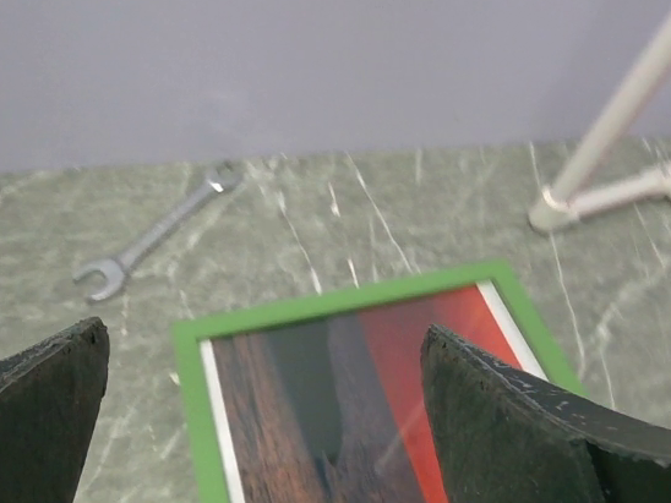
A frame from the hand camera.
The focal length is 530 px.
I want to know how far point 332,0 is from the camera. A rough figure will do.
Approx. 498 mm
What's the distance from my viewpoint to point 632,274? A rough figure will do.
Approx. 589 mm
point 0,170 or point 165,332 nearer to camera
Point 165,332
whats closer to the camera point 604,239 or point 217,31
Point 217,31
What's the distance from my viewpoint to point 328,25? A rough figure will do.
Approx. 517 mm
